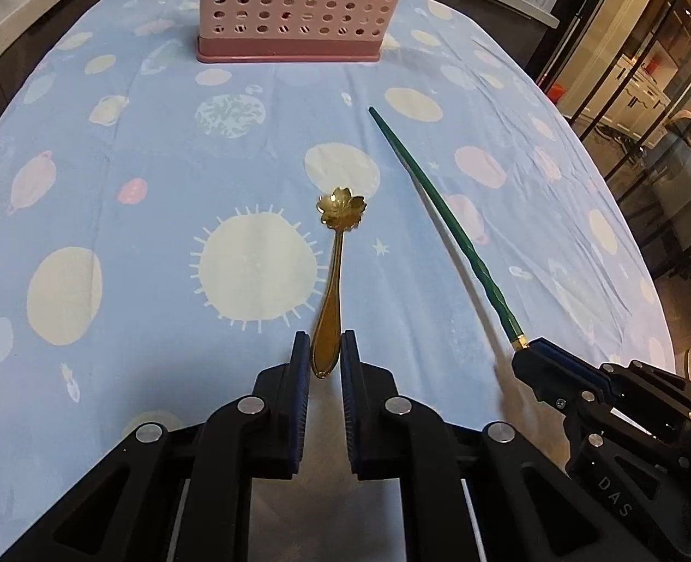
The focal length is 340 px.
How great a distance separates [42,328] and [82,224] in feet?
0.210

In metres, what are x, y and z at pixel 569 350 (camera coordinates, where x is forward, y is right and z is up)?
(0.194, 0.157, -0.052)

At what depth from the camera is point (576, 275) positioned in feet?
0.747

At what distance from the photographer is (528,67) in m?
0.914

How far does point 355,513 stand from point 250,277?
12.5 centimetres

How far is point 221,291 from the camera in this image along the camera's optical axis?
155mm

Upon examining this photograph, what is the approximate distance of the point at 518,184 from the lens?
253 mm

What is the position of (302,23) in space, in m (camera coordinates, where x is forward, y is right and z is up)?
(0.224, -0.033, 0.220)

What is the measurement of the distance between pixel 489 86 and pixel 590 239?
219mm

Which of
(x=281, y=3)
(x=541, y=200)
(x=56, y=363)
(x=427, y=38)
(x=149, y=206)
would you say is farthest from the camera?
(x=427, y=38)

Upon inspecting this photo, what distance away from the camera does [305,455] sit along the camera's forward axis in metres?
0.133

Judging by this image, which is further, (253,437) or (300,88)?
(300,88)

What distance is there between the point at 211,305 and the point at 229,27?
0.231 meters

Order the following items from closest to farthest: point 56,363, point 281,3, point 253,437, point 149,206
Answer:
point 253,437 < point 56,363 < point 149,206 < point 281,3

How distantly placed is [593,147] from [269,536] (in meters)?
3.215

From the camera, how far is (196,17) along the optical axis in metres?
0.261

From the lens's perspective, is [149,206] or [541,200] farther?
[541,200]

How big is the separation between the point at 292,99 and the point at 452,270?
172 millimetres

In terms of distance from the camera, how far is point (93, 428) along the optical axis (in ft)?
0.360

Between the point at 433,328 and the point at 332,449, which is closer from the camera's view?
the point at 332,449

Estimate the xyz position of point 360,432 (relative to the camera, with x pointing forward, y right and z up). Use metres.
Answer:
(0.077, 0.004, -0.037)

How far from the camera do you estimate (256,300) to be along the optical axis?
0.519 feet

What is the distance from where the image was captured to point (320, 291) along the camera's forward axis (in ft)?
0.555
